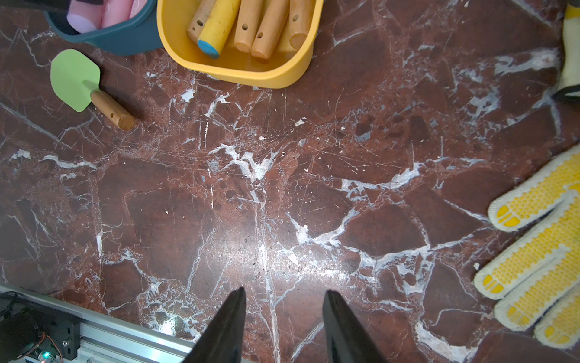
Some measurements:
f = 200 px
A gripper starting at the camera moves straight at a fixed speed. Which of the green shovel near (75, 74) or the yellow glove near (518, 270) takes less time to reach?
the yellow glove
Would you need to subtract from the yellow glove near (518, 270)'s x-coordinate to reach the centre's x?
yes
Moving the yellow glove near (518, 270) which way, left or right, would make it more off-centre in the picture?
right
